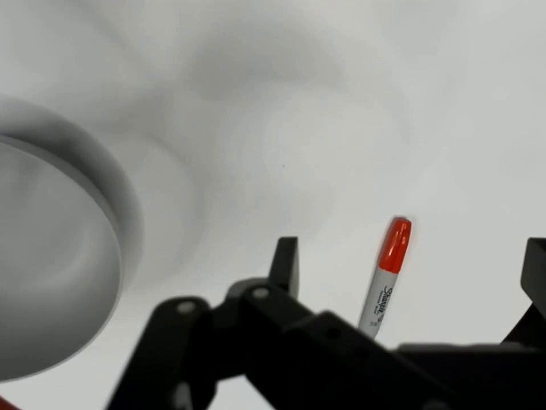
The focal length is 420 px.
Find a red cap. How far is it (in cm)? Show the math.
Position in the image: (397, 235)
Edge pixels: (387, 270), (403, 218)
Span in the image = sqrt((403 - 387)^2 + (270 - 218)^2) = 54 px
Real span ≈ 5.1 cm
Distance from the camera = focal length * real span / span in the image = 420 * 5.1 / 54 = 39.7 cm
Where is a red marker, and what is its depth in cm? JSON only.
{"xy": [387, 269], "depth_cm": 39.1}
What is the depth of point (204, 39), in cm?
30.1
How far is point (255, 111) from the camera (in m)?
0.328
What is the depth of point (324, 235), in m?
0.381
